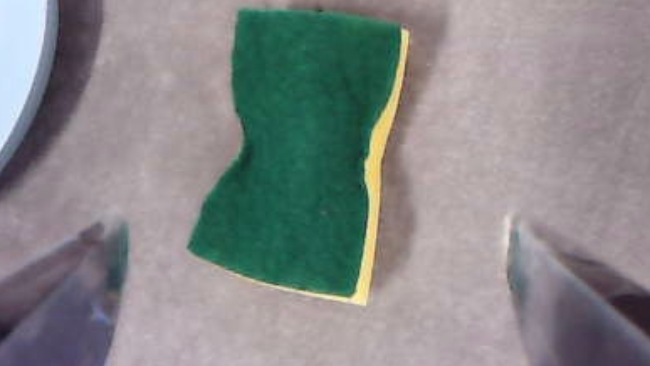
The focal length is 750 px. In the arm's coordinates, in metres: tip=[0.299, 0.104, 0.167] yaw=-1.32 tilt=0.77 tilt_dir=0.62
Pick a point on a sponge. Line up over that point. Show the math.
Sponge: at (316, 250)
Going straight down, the gripper lands at: (455, 295)
Error right in the image ≈ -0.041 m
Error up in the image ≈ 0.013 m
Image right, in the arm's axes = (cos(yaw), sin(yaw)) = (cos(-1.32), sin(-1.32)) = (0.248, -0.969)
Image up, in the arm's axes = (-sin(yaw), cos(yaw)) = (0.969, 0.248)
Move = error right × image right + error up × image up = -0.041 × (0.248, -0.969) + 0.013 × (0.969, 0.248) = (0.002, 0.043) m
New position = tip + move = (0.299, 0.104) + (0.002, 0.043) = (0.301, 0.147) m
Distance to move = √(0.002² + 0.043²) = 0.043 m
Lined up already (within 0.02 m)? 0.043 ≥ 0.02, so no
